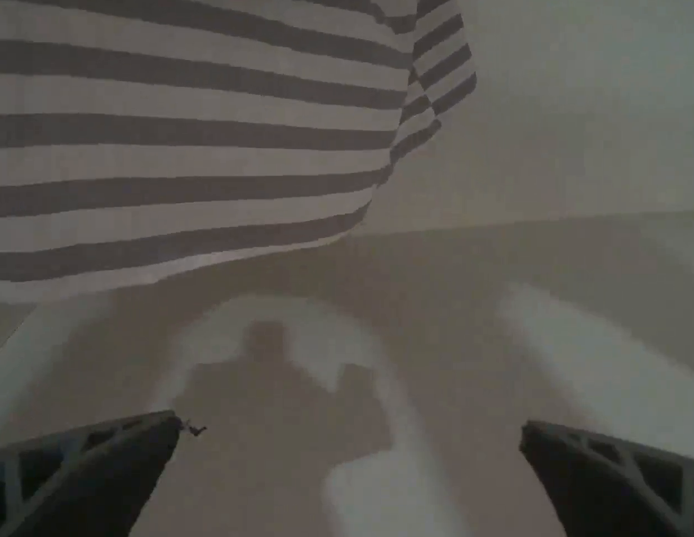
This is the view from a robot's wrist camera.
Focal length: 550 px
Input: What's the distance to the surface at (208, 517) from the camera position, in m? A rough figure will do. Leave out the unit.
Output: 0.30
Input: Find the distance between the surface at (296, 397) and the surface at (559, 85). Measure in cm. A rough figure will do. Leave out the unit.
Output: 52
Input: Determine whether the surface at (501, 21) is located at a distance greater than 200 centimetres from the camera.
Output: No.
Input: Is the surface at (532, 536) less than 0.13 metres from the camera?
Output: No.
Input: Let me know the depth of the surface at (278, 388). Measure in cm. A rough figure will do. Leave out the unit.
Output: 42
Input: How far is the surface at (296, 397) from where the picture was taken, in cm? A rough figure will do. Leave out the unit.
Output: 41
